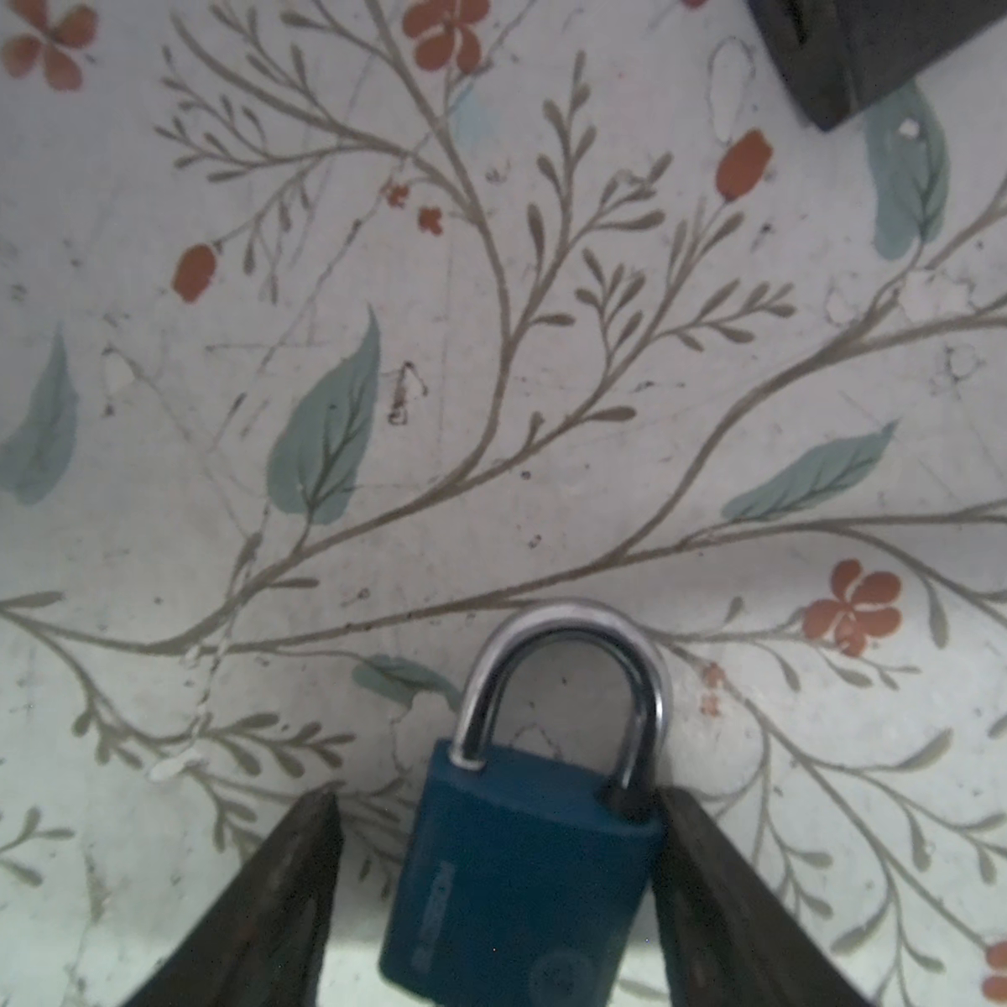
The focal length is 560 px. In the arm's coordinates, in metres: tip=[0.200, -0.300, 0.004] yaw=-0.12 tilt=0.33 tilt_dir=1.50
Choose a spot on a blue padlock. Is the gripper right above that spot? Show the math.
Blue padlock: at (520, 879)
Spot straight below the gripper: (488, 823)
Offset right in the picture ≈ 0.005 m
Offset up in the picture ≈ 0.000 m
Picture right, in the arm's axes = (cos(yaw), sin(yaw)) = (cos(-0.12), sin(-0.12)) = (0.993, -0.120)
Picture up, in the arm's axes = (-sin(yaw), cos(yaw)) = (0.120, 0.993)
Move = offset right * picture right + offset up * picture up = 0.005 * (0.993, -0.120) + 0.000 * (0.120, 0.993) = (0.005, -0.001) m
Goal = tip + move = (0.200, -0.300) + (0.005, -0.001) = (0.205, -0.301) m
Distance to move = sqrt(0.005^2 + (-0.001)^2) = 0.005 m
Lined up (within 0.02 m)? 0.005 < 0.02, so yes
